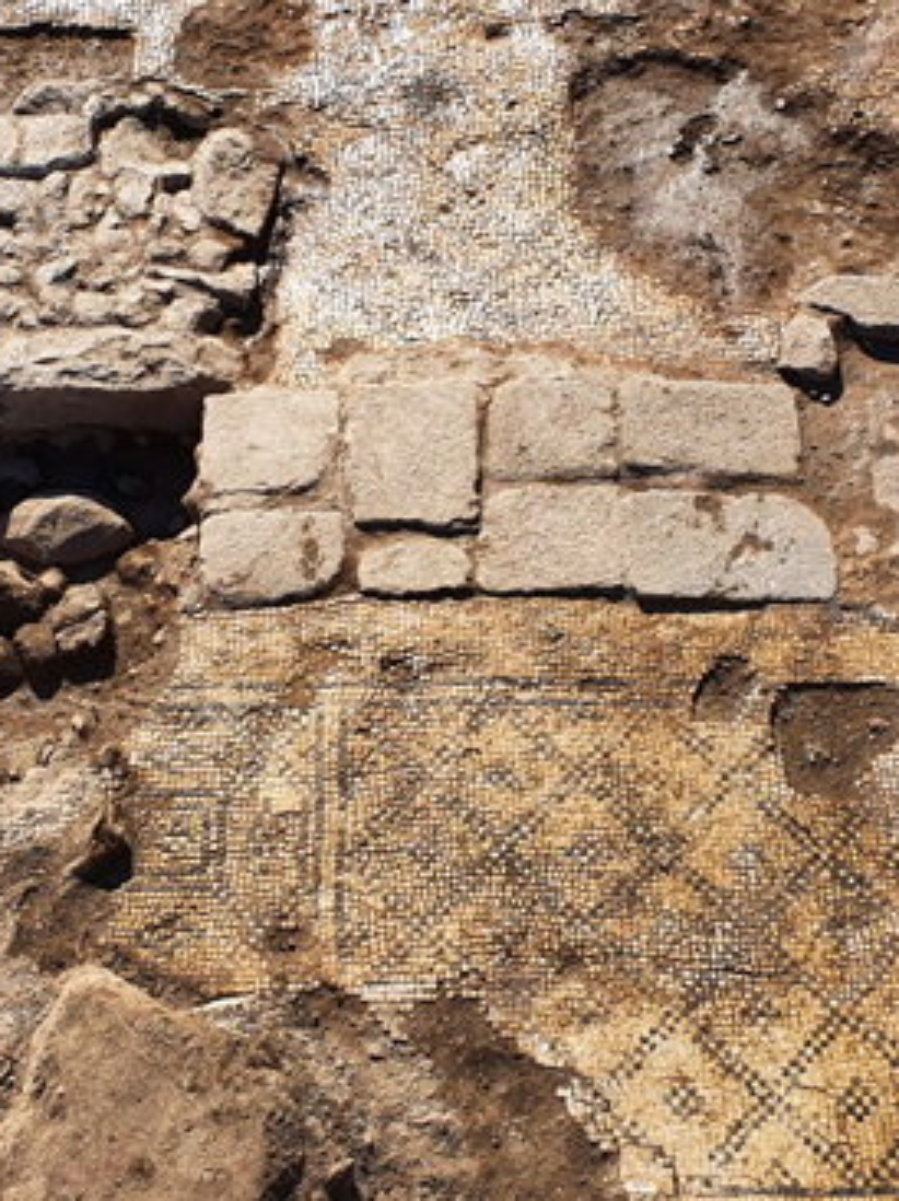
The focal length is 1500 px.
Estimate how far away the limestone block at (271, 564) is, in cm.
397.3
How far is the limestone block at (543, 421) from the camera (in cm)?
406.6
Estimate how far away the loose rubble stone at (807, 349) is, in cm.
416.4
